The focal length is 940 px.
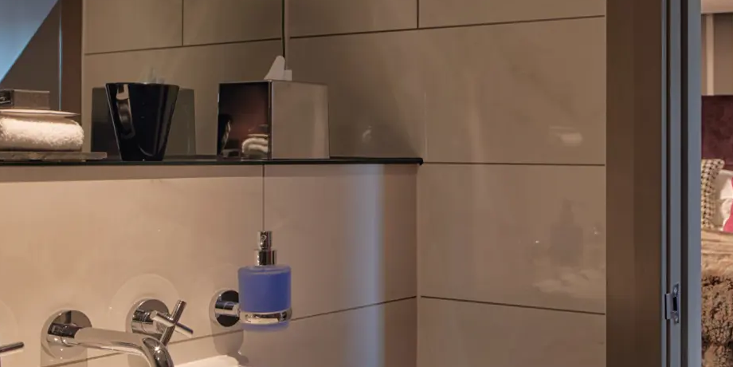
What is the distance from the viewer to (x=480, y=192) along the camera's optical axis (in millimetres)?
1897

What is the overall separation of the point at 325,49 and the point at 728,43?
16.0 feet

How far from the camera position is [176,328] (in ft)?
4.71

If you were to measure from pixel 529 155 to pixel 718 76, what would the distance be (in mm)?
4937

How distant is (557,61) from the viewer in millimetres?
1800

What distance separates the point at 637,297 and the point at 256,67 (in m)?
0.95

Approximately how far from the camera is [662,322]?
5.54 ft

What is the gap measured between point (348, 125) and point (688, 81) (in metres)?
0.71

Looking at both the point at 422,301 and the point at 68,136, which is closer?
the point at 68,136

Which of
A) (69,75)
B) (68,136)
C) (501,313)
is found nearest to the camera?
(68,136)

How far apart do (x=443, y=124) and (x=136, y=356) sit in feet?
2.74

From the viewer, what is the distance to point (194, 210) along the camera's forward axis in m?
1.50

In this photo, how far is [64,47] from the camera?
1.59 m

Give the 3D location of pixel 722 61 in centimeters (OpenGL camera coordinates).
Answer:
(235, 81, -627)

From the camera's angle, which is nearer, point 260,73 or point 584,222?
point 584,222

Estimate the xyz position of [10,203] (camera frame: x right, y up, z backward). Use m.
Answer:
(-0.46, -0.03, -1.22)

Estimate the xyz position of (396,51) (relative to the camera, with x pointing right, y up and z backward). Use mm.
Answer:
(63, 279, -2004)

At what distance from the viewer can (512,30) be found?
1.85 metres

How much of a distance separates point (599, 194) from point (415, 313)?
478 millimetres

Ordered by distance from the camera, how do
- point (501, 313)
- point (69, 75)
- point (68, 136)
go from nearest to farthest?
1. point (68, 136)
2. point (69, 75)
3. point (501, 313)

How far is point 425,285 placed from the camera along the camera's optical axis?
1.98 meters

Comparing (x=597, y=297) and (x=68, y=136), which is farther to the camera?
(x=597, y=297)

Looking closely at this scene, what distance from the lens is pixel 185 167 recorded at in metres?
1.48
